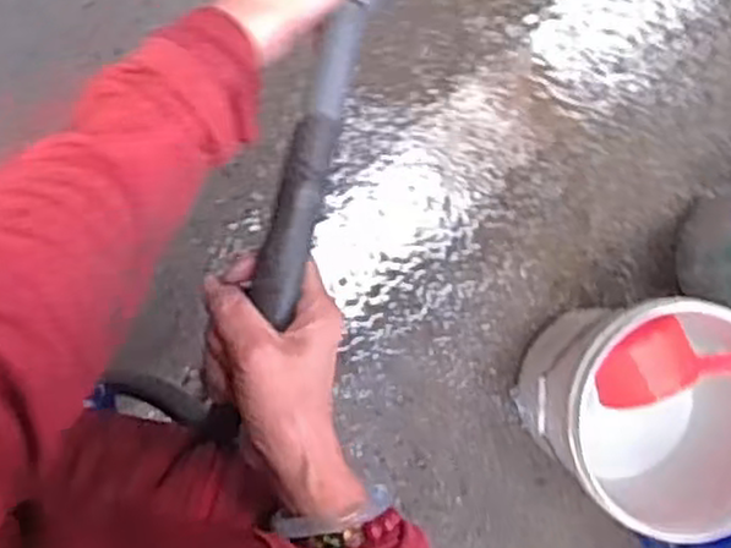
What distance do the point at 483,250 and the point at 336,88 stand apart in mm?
1070

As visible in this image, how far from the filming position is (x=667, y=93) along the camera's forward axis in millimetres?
1539

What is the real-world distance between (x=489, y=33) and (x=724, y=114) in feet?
1.465

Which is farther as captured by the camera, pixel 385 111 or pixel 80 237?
pixel 385 111

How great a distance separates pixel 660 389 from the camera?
4.067ft

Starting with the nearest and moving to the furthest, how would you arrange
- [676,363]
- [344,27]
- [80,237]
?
1. [80,237]
2. [344,27]
3. [676,363]

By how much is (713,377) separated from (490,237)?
1.380 feet

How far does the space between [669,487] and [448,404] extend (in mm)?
385

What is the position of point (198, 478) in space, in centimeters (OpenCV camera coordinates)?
(-9.0, 11.1, 48.6)

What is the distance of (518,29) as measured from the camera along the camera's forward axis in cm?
151.2

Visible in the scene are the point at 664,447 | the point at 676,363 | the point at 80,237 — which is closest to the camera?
the point at 80,237

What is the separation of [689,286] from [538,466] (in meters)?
0.406

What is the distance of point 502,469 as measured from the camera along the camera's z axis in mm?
1547

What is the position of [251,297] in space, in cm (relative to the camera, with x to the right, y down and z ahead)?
(-5.7, 1.2, 44.9)

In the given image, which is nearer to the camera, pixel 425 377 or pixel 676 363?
pixel 676 363

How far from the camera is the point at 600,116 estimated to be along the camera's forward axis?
5.015 ft

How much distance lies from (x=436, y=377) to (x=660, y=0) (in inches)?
29.74

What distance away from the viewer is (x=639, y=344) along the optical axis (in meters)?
1.240

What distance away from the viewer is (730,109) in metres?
1.560

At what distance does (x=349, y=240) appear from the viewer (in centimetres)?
147.7

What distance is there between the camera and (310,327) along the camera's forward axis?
1.455 feet

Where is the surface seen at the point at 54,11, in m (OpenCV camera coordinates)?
(-0.493, -0.417, 1.417)

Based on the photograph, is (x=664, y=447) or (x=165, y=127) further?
(x=664, y=447)
